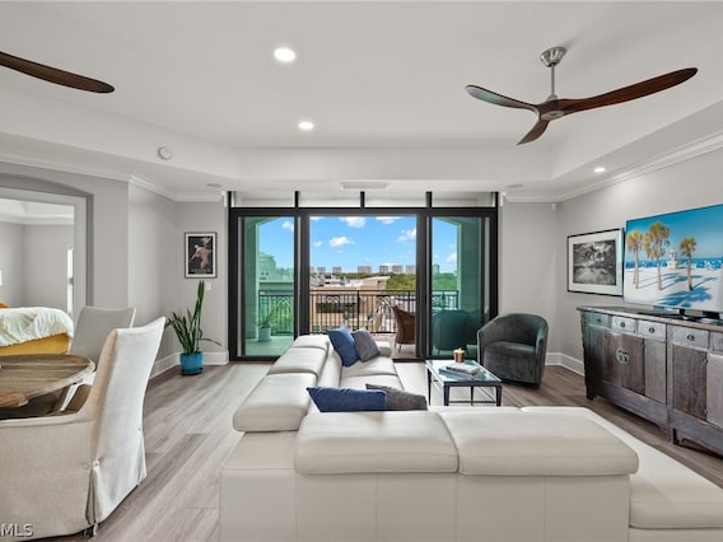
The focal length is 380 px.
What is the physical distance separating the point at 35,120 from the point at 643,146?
17.2 ft

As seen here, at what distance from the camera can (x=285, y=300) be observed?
5.62 metres

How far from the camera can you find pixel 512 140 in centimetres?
435

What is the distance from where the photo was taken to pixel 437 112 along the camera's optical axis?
11.6ft

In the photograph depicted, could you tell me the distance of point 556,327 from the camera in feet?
18.2

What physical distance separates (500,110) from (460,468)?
3093mm

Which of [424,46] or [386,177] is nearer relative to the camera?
[424,46]

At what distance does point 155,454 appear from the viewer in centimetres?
276

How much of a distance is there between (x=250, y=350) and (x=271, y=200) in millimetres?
2258

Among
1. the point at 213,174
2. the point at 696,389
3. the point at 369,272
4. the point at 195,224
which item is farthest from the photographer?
the point at 369,272

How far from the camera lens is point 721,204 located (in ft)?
10.4

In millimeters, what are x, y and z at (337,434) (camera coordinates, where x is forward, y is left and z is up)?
(1605, 102, -693)

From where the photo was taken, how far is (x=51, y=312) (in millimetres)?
4039

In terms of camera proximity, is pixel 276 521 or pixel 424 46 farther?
pixel 424 46

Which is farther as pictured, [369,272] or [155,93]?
[369,272]

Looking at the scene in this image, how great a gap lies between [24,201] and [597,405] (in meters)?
6.17

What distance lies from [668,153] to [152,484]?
5.00 m

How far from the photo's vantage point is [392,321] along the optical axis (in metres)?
7.15

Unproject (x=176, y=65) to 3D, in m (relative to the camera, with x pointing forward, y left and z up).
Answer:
(2.67, 1.32, 1.46)

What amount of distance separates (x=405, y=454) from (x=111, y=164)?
411cm

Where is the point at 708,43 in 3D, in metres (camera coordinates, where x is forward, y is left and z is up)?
(2.48, -2.19, 1.44)

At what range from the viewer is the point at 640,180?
4094 millimetres

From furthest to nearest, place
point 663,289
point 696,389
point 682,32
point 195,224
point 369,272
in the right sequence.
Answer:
point 369,272 > point 195,224 > point 663,289 > point 696,389 > point 682,32
